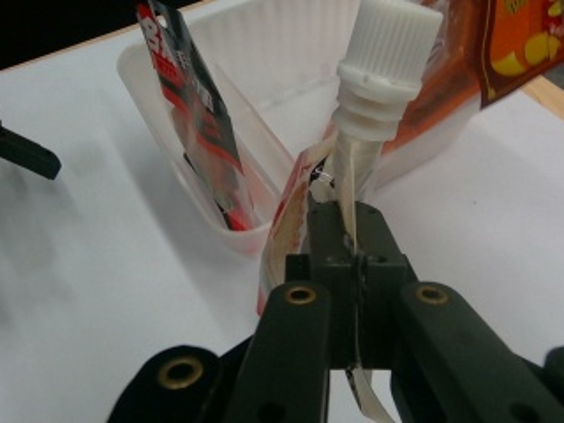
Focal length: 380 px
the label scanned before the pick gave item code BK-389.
**What depth does the camera see the white screw cap at pixel <385, 44> at? (Unit: centimeters)**
8.9

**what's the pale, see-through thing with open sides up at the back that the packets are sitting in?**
a plastic tray

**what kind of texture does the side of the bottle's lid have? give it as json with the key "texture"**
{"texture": "vertical ridges"}

**Depth of the surface at <512, 101> from the viewer? (Unit: centimeters)**
33.9

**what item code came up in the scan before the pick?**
BK-389

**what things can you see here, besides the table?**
a gripper, a pouch with a white cap, a plastic tray, a red and black packet, an orange packet

**distance camera the surface at <110, 258>
(Unit: centimeters)**
27.8

**is the surface at <346, 309> closer than 5.1 cm to the camera**
No.

